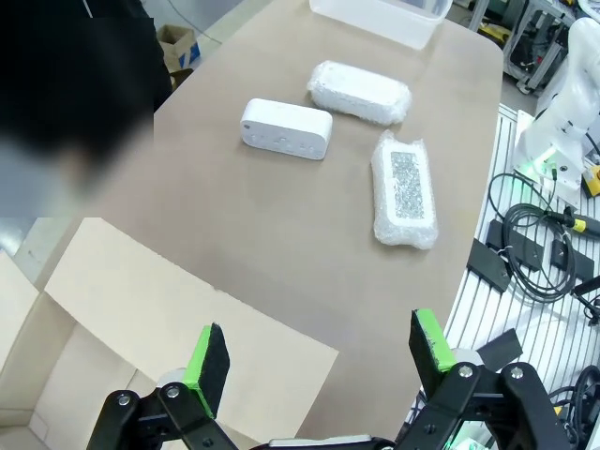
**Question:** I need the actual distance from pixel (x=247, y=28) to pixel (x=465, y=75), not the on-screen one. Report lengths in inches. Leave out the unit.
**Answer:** 20.0

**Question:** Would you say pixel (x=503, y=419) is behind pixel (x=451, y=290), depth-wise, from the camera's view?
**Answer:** no

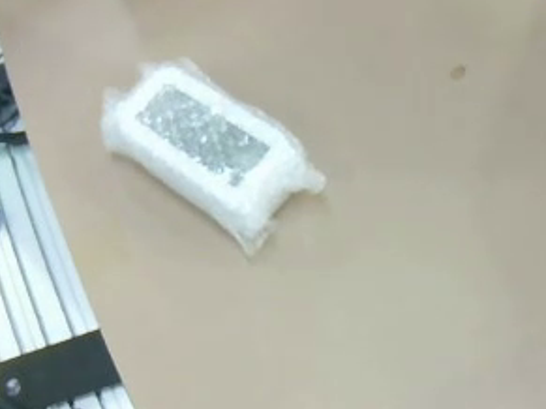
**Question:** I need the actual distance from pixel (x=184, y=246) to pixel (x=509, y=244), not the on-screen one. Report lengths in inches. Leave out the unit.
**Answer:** 9.0

